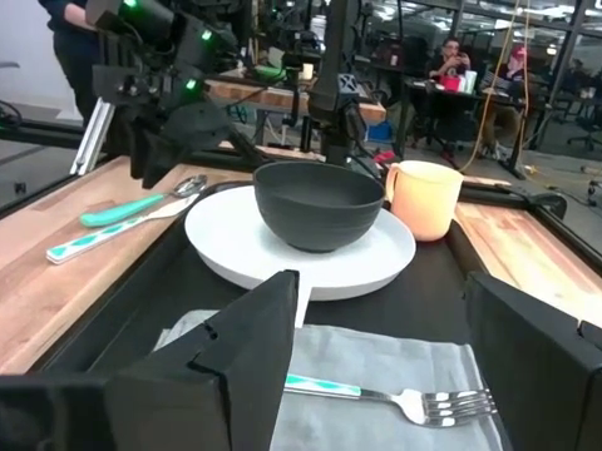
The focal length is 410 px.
Which side of the teal-patterned utensil handle @ (x=70, y=249) is its near side to the gripper, right or left, as the camera sees it? right
Would a sideways shift to the camera's right take the gripper away from or toward the teal-patterned utensil handle @ (x=70, y=249)? away from
With the camera turned upside down around its lens axis, which side of the fork @ (x=444, y=409) would the teal-and-white utensil handle @ (x=299, y=383) be on, right or left? right
If you were aiming the camera, would you swing it left or right to put the fork @ (x=444, y=409) dead centre? right
